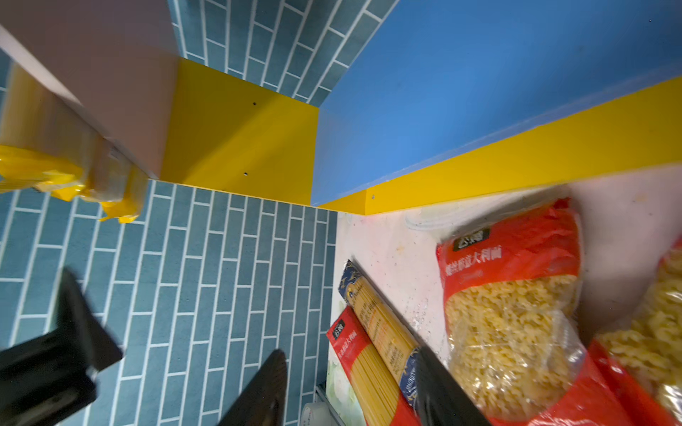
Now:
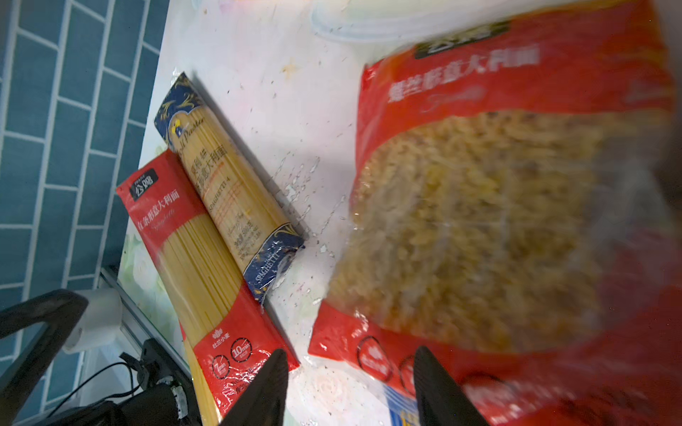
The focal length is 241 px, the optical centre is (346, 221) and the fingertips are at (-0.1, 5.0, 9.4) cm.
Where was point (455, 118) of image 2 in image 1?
[475, 287]
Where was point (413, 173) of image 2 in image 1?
[467, 314]
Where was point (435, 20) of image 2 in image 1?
[467, 212]
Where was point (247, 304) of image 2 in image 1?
[405, 409]
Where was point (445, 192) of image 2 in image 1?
[483, 326]
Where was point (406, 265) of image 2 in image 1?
[476, 371]
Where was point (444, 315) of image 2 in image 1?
[500, 402]
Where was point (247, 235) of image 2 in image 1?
[396, 357]
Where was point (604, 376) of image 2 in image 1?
out of view
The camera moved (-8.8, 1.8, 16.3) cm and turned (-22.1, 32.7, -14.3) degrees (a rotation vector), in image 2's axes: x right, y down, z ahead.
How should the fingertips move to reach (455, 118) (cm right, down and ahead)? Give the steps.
In image 1: (475, 287)
Lens distortion: small
Without the rotation = (475, 287) rotated by (22.1, -32.7, 14.3) degrees = (319, 198)
Parallax in x = 319 − 455 = -136 px
Pixels from centre = 319 − 346 = -27 px
Depth = (focal length × move right − pixels from centre × move ahead) ÷ parallax = (241 × (-8.8) − (-27) × 16.3) ÷ (-136) = (-2120.8 − (-440.1)) ÷ (-136) = -1680.7 ÷ (-136) = 12.4 cm
Right of the camera ≈ 5.7 cm
Down from the camera ≈ -5.0 cm
From the fingertips = (right, down, depth) − fingertips = (5.7, -5.0, 12.4) − (-0.1, 5.0, 9.4) = (5.8, -10.0, 3.0) cm
Between the fingers? no
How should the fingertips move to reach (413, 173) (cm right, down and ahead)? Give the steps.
In image 1: (467, 314)
Lens distortion: small
Without the rotation = (467, 314) rotated by (22.1, -32.7, 14.3) degrees = (306, 219)
Parallax in x = 306 − 413 = -107 px
Pixels from centre = 306 − 346 = -40 px
Depth = (focal length × move right − pixels from centre × move ahead) ÷ parallax = (241 × (-8.8) − (-40) × 16.3) ÷ (-107) = (-2120.8 − (-652)) ÷ (-107) = -1468.8 ÷ (-107) = 13.7 cm
Right of the camera = (x − centre x) × depth ÷ focal length = (413 − 346) × 13.7 ÷ 241 = 3.8 cm
Down from the camera = (y − centre y) × depth ÷ focal length = (173 − 221) × 13.7 ÷ 241 = -2.7 cm
From the fingertips = (right, down, depth) − fingertips = (3.8, -2.7, 13.7) − (-0.1, 5.0, 9.4) = (3.9, -7.7, 4.3) cm
Between the fingers? no
